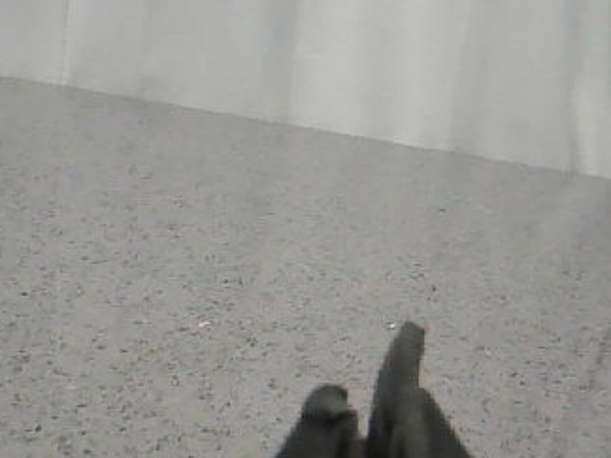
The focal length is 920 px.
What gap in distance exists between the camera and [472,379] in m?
0.376

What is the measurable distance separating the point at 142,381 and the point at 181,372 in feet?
0.054

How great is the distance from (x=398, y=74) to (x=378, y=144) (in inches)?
2.38

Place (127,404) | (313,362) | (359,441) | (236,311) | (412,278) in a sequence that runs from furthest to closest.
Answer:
(412,278) → (236,311) → (313,362) → (127,404) → (359,441)

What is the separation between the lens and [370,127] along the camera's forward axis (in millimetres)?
787

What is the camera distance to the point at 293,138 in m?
0.739

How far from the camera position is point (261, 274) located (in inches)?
17.93

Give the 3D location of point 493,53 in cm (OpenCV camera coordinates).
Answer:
(15.6, -14.6, 76.0)

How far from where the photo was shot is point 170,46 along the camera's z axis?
768 mm

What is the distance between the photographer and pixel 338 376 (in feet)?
1.192

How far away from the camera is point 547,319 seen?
455mm

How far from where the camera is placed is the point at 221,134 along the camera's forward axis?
71.4 centimetres

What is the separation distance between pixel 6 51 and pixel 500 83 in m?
0.404

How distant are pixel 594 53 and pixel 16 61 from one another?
1.554ft

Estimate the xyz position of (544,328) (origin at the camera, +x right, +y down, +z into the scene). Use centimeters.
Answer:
(11.6, 4.9, 44.0)

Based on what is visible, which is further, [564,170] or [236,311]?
[564,170]

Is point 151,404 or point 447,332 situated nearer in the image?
point 151,404

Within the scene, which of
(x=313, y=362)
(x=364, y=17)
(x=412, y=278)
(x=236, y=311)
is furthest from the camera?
(x=364, y=17)

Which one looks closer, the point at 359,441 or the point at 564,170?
the point at 359,441

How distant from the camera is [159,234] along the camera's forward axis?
485 mm

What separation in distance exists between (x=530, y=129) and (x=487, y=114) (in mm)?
40

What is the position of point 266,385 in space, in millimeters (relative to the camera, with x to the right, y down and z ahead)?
(-14, 59, 348)

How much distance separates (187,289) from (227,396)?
97 mm
